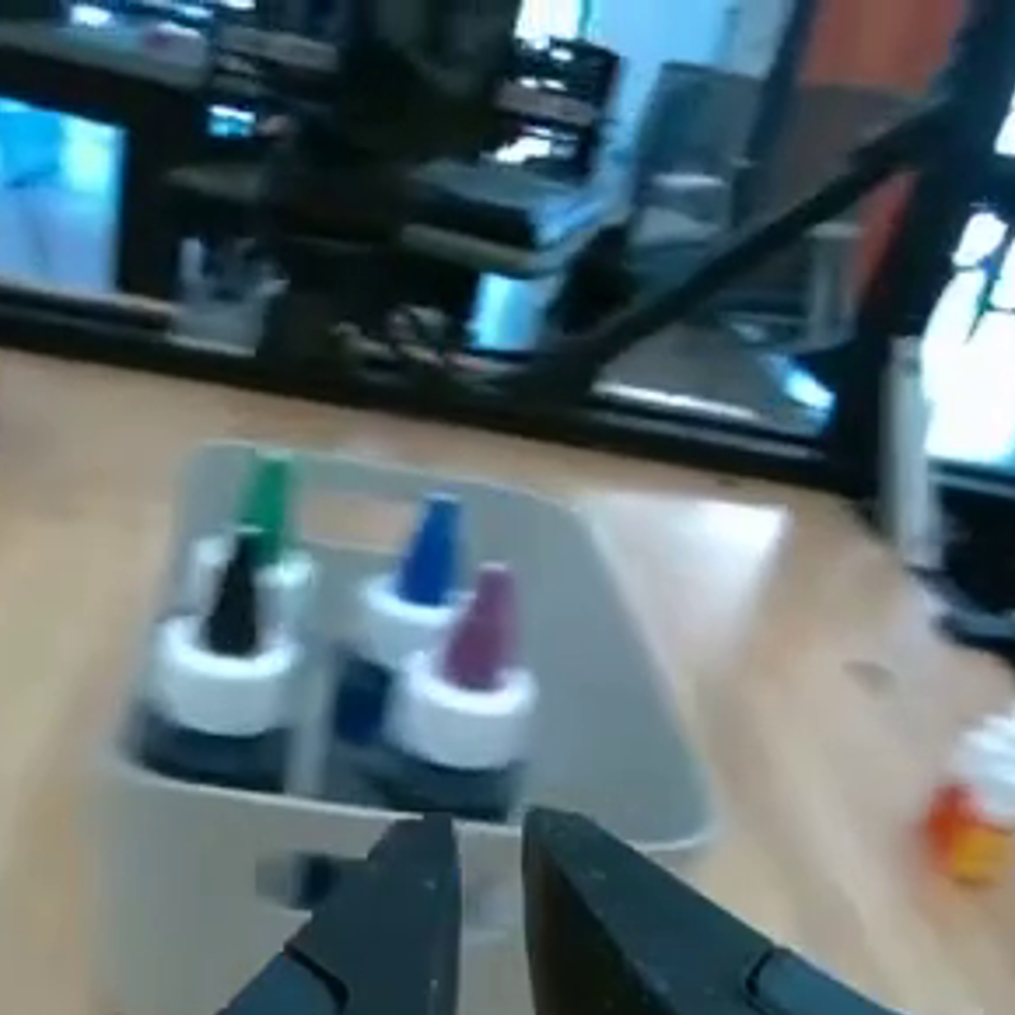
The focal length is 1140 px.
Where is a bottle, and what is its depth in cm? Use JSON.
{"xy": [215, 705], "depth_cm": 23.2}
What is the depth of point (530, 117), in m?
0.512
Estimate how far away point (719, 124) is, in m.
4.233
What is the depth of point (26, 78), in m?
1.084
